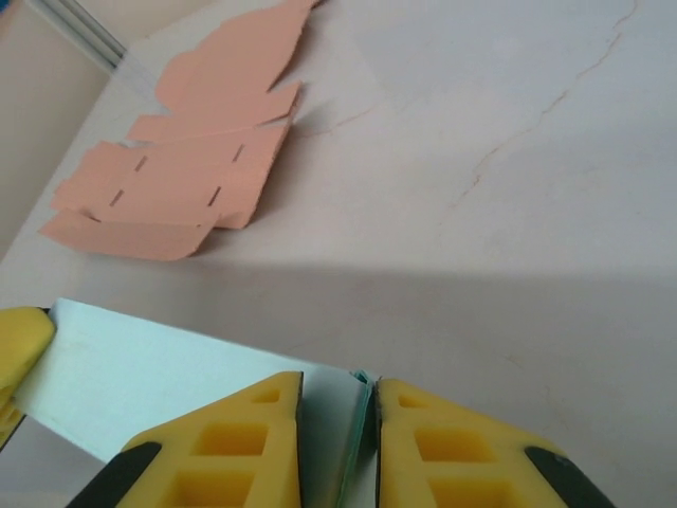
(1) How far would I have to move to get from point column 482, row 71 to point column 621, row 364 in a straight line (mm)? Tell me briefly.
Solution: 188 mm
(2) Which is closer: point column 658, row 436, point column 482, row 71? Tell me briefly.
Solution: Point column 658, row 436, by the look of it.
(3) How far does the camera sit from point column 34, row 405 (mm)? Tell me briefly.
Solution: It's 144 mm away.
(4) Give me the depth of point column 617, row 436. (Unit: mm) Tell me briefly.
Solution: That's 145 mm.
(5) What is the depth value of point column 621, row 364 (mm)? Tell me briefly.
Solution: It's 155 mm away.
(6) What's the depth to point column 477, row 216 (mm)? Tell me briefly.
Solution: Approximately 213 mm.
